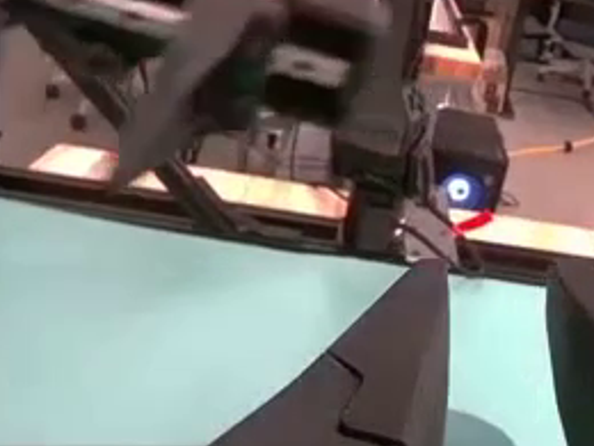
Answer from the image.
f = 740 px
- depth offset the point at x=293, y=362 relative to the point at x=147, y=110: 32.9 centimeters.
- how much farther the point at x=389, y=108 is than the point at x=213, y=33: 38.3 centimeters.
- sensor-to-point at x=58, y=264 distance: 64.1 centimeters.
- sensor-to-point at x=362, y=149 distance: 66.9 centimeters.
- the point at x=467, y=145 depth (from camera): 207.2 centimeters.
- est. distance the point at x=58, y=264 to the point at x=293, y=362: 21.5 centimeters.
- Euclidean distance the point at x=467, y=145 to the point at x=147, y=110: 192.9 centimeters.
